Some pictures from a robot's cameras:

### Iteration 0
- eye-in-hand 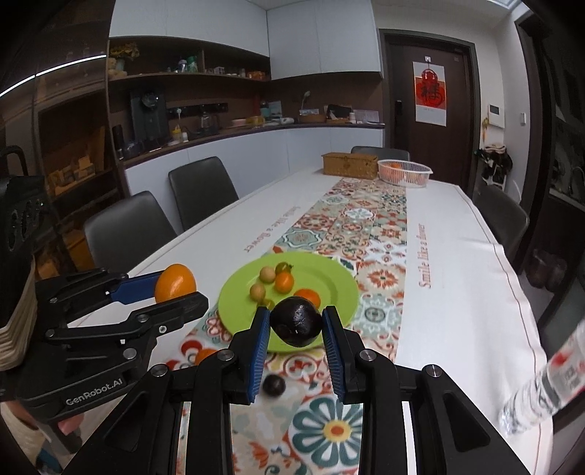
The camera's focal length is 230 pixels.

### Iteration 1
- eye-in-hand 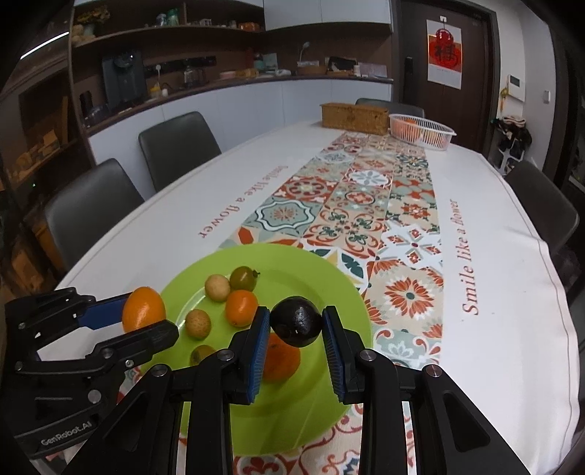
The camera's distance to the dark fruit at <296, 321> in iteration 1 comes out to eleven centimetres.
